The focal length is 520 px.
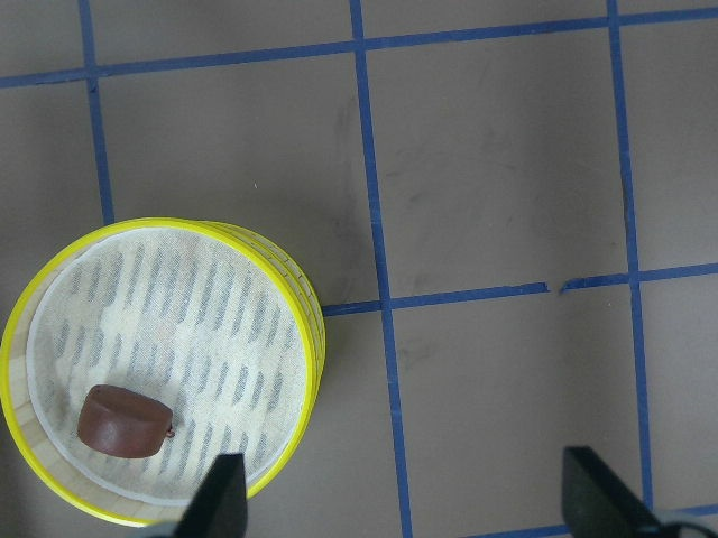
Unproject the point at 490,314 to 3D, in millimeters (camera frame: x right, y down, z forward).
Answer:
(117, 46, 488)

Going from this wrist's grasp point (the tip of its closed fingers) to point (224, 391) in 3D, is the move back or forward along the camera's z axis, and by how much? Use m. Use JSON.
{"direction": "forward", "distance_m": 0.240}

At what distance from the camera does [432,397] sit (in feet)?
1.610

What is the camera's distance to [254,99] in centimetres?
46.9

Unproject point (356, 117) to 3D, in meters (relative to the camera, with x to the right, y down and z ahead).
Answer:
(-0.009, -0.136, 0.473)

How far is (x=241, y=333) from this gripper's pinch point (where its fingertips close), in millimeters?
259

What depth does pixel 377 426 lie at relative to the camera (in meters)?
0.491

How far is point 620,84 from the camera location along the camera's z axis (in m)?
0.479

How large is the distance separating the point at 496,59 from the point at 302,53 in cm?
17.7

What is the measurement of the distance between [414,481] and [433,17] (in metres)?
0.433

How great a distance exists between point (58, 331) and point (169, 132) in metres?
0.195

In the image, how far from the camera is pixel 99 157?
468 mm

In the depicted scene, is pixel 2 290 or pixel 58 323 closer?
pixel 58 323

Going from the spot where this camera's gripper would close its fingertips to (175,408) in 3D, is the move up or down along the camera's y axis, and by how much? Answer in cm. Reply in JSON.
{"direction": "down", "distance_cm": 5.1}

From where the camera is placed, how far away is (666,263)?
49.0cm

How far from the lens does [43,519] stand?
487mm

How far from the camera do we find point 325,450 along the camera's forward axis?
1.610 feet

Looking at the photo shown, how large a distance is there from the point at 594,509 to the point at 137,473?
0.374 m

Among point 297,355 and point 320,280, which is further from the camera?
point 320,280

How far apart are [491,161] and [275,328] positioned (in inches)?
9.82

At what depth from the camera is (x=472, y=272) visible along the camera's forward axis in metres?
0.485

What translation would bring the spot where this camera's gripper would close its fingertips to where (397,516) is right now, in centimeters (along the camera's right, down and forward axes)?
(2.0, 18.1, 33.7)

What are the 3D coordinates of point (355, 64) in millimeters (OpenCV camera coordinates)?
(-10, -183, 470)

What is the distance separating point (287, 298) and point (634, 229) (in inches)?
13.29

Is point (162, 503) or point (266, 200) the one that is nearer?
point (162, 503)
